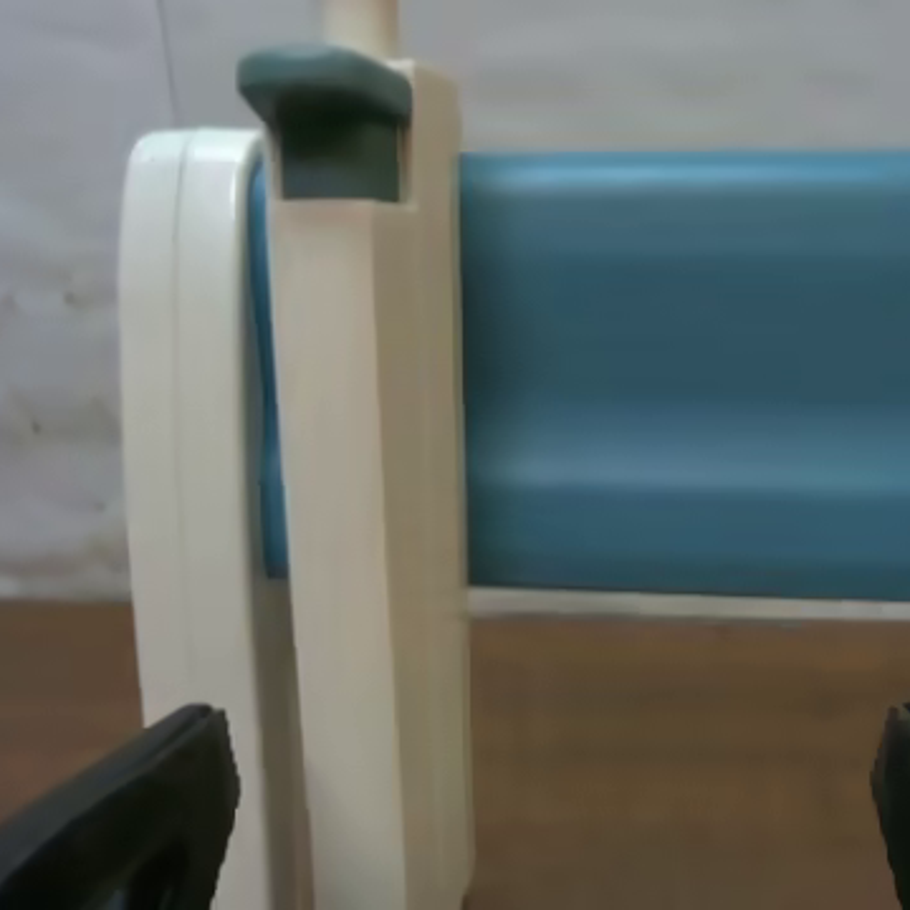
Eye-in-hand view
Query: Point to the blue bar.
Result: (888, 380)
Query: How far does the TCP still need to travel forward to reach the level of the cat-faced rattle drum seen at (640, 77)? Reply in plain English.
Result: I don't see any cat-faced rattle drum in this image.
